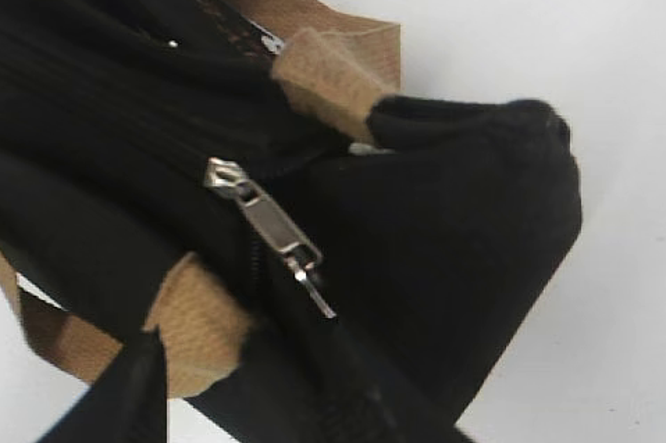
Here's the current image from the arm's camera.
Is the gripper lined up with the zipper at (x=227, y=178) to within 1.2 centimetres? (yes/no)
No.

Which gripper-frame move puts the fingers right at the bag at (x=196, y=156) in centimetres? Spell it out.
Left: one centimetre / up: three centimetres / forward: five centimetres.

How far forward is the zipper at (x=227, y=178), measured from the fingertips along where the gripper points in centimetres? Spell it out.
Four centimetres.

